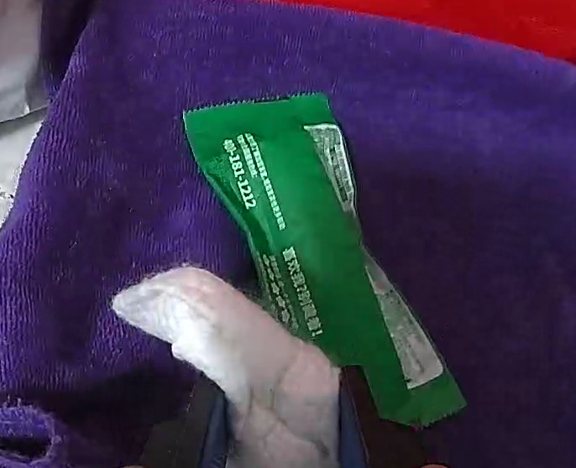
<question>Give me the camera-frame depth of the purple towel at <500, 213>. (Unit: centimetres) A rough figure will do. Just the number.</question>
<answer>19</answer>
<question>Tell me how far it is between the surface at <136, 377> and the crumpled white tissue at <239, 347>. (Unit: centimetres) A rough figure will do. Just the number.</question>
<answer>4</answer>
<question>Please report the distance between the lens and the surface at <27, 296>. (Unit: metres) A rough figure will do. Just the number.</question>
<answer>0.12</answer>
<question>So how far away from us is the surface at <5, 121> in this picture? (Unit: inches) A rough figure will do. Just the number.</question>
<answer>7</answer>
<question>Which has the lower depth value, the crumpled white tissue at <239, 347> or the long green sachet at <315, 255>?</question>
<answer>crumpled white tissue</answer>
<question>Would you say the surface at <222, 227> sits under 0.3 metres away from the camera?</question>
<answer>Yes</answer>
